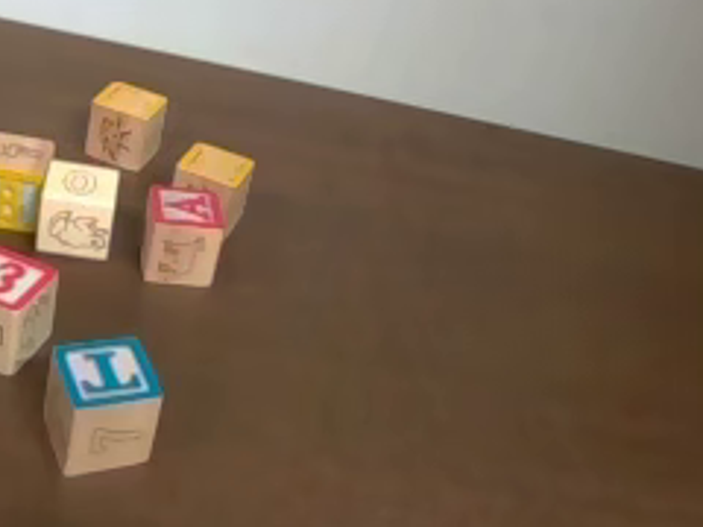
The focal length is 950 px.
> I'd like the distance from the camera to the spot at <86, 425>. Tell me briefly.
The spot at <86, 425> appears at a camera distance of 0.298 m.
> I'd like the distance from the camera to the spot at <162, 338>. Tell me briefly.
The spot at <162, 338> appears at a camera distance of 0.378 m.
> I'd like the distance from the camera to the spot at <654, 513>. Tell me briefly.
The spot at <654, 513> appears at a camera distance of 0.376 m.
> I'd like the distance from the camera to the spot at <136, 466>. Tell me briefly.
The spot at <136, 466> appears at a camera distance of 0.321 m.
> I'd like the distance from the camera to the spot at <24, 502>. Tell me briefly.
The spot at <24, 502> appears at a camera distance of 0.295 m.
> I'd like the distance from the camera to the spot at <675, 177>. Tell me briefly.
The spot at <675, 177> appears at a camera distance of 0.656 m.
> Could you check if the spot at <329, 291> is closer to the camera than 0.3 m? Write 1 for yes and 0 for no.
0
